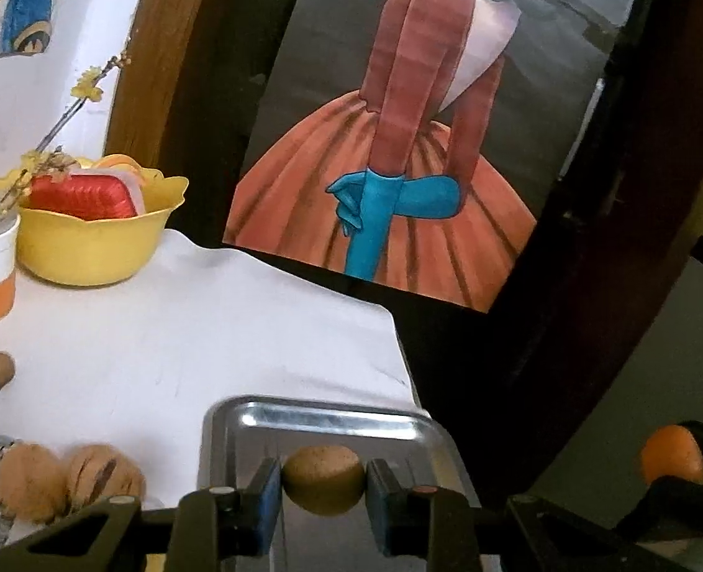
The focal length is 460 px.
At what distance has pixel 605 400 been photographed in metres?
0.768

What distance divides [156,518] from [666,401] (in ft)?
2.649

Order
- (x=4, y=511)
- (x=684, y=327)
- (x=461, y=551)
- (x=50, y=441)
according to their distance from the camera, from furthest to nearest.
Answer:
(x=684, y=327) → (x=50, y=441) → (x=4, y=511) → (x=461, y=551)

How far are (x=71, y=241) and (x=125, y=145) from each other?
224 mm

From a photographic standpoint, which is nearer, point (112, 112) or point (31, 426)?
point (31, 426)

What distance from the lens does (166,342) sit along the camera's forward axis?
1.328 ft

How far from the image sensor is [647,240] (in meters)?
0.761

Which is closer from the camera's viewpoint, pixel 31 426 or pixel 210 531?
pixel 210 531

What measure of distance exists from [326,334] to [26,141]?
0.430 metres

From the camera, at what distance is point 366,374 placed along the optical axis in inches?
18.95

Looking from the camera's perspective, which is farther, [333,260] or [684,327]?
[333,260]

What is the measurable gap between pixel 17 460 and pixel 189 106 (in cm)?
57.7

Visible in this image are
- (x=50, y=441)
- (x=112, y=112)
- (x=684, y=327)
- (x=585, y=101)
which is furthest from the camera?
(x=585, y=101)

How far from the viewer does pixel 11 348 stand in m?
0.316

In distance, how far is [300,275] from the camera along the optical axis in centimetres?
91.4

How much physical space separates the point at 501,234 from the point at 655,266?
0.332 metres

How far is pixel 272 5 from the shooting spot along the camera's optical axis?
0.666 metres

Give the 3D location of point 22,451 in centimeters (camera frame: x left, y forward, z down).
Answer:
(19.2, 20.5, 8.9)

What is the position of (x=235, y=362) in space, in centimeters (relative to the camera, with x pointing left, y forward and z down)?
(10.9, 41.8, 7.0)

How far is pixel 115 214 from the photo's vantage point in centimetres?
40.4

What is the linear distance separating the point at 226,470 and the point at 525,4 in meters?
0.899

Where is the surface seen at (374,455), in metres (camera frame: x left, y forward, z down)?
(-0.020, 0.361, 0.138)

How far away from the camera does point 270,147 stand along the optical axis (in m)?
0.784
